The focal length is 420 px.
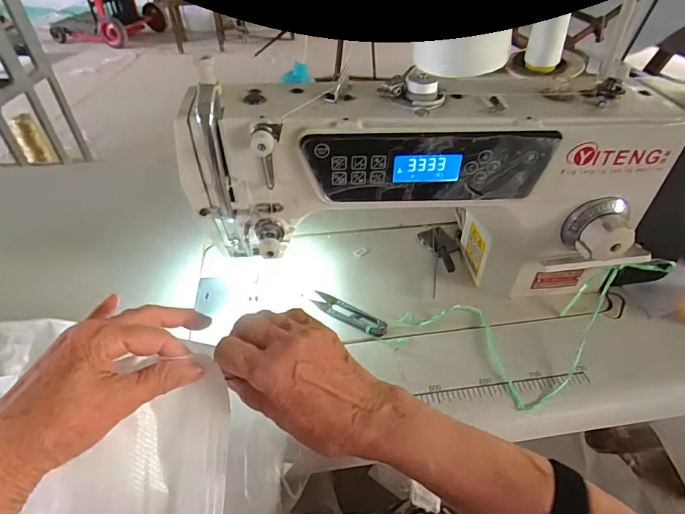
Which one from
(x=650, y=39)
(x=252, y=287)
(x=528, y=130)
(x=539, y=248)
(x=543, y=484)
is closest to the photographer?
(x=543, y=484)

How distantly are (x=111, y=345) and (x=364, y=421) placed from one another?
16.2cm

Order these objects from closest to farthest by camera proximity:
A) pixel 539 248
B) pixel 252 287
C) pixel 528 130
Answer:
1. pixel 528 130
2. pixel 539 248
3. pixel 252 287

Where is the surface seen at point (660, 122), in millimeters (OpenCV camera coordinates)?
(262, -111, 329)

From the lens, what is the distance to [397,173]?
347 mm

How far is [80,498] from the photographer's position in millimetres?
277

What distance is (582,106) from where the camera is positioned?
13.50 inches

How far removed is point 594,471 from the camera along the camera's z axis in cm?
75.8

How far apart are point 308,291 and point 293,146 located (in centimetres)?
19.8

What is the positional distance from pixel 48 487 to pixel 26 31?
1.800 m

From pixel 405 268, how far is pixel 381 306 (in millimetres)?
64

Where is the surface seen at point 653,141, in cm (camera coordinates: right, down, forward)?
(26.3, -9.8, 33.8)

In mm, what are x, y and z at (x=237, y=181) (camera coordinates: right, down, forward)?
(-83, -60, 341)

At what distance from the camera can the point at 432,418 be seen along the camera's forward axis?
28.3cm

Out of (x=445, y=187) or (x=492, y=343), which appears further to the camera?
(x=492, y=343)

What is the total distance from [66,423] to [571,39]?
45.16 inches

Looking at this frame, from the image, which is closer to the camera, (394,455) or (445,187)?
(394,455)

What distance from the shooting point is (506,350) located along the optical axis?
408mm

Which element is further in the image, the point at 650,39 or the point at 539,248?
the point at 650,39

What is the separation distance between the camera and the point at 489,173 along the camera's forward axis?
346mm

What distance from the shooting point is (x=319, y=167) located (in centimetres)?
33.5

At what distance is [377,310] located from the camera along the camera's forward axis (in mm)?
459

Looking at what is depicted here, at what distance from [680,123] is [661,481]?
812 mm
